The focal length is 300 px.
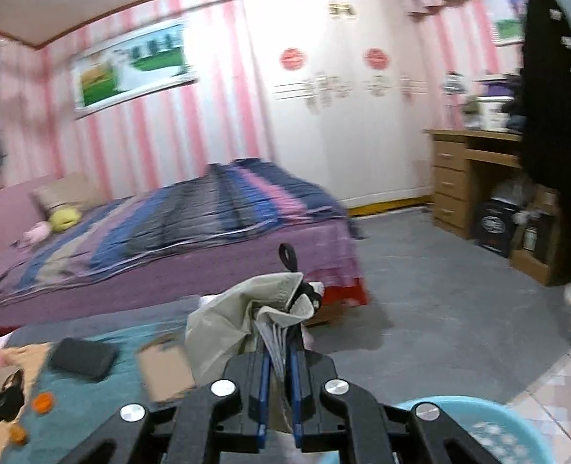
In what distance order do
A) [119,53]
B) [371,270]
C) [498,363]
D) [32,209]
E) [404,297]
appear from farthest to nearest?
[119,53] > [32,209] > [371,270] > [404,297] > [498,363]

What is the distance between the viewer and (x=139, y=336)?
448 millimetres

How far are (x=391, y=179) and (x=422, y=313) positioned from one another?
5.272 feet

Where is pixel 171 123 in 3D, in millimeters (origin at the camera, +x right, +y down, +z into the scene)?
(-1096, -1070, 2592)

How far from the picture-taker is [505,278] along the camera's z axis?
4.054ft

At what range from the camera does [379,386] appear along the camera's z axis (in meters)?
0.833

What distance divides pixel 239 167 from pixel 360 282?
5.881 feet

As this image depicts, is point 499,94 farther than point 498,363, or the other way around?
point 499,94

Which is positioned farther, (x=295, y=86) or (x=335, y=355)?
(x=295, y=86)

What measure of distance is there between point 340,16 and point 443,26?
92.5cm

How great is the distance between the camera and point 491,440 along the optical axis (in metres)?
0.213

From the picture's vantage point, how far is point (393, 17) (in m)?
2.088

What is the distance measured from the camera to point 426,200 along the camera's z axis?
2593mm

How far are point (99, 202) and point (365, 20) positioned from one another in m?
2.996

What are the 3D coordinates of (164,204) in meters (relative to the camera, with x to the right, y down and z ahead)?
(-0.691, -0.167, 1.588)

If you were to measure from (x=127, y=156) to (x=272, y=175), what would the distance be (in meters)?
1.694

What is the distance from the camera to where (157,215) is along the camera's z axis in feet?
4.372

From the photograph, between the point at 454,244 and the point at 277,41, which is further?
the point at 277,41

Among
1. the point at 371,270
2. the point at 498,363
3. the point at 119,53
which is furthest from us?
the point at 119,53

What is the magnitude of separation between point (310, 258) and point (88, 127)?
9.081 feet

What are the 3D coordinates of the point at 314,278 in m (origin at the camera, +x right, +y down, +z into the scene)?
(0.102, 0.164, 1.041)

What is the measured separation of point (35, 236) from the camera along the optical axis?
1.416 meters

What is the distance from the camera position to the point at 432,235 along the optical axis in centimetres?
193.2
